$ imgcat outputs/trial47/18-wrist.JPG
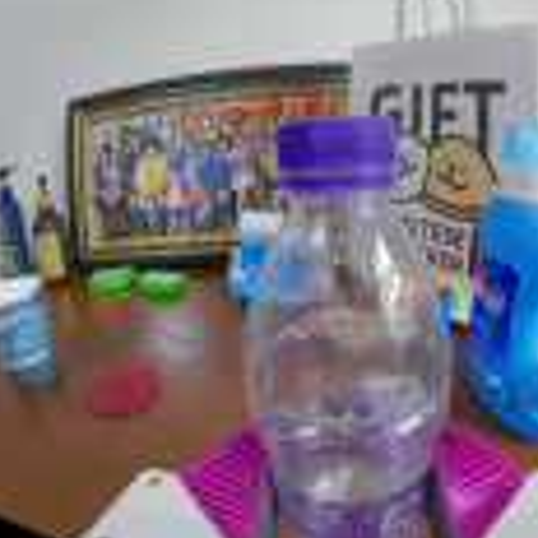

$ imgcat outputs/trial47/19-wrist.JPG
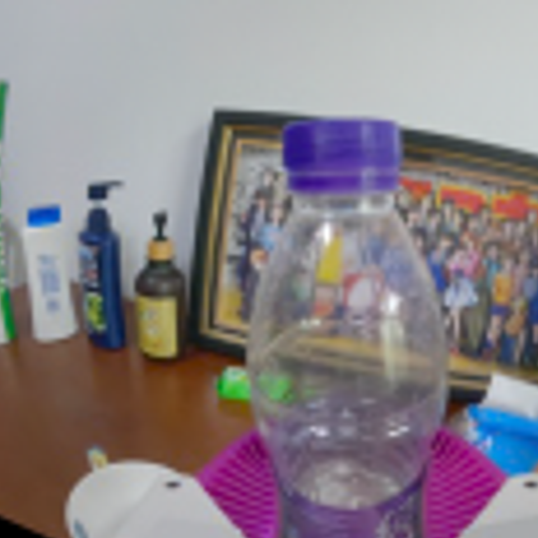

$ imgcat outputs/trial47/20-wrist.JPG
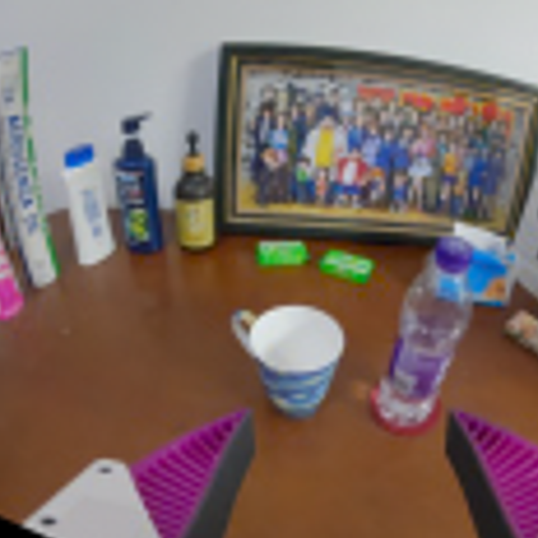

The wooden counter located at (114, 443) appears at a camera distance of 40.6 centimetres.
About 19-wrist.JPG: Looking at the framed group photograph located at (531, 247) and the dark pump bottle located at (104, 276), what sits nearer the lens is the framed group photograph.
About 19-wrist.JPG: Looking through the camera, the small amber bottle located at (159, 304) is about 51.8 centimetres away.
